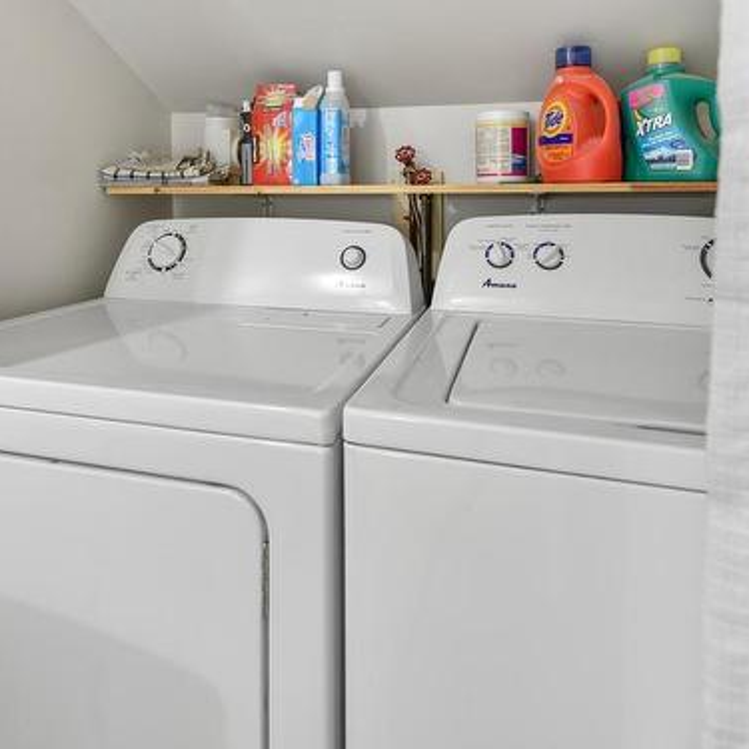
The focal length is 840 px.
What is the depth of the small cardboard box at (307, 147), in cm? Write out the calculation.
Endpoints: (305, 108), (305, 186)
Physical size ≈ 20.1 cm
Size in pixels = 186 − 108 = 78 px
Distance from the camera = focal length × physical size ÷ size in pixels = 840 × 20.1 ÷ 78 = 216.5 cm
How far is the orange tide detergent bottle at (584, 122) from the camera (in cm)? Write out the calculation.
Endpoints: (576, 44), (580, 183)
Physical size ≈ 32.3 cm
Size in pixels = √((580 − 576)² + (183 − 44)²) = 139 px
Distance from the camera = focal length × physical size ÷ size in pixels = 840 × 32.3 ÷ 139 = 195.2 cm
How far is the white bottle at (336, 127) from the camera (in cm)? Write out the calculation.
Endpoints: (335, 69), (334, 185)
Physical size ≈ 29.9 cm
Size in pixels = √((335 − 334)² + (185 − 69)²) = 116 px
Distance from the camera = focal length × physical size ÷ size in pixels = 840 × 29.9 ÷ 116 = 216.5 cm
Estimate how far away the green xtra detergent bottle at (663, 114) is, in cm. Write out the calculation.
Endpoints: (669, 45), (669, 181)
Physical size ≈ 30.5 cm
Size in pixels = 181 − 45 = 136 px
Distance from the camera = focal length × physical size ÷ size in pixels = 840 × 30.5 ÷ 136 = 188.4 cm
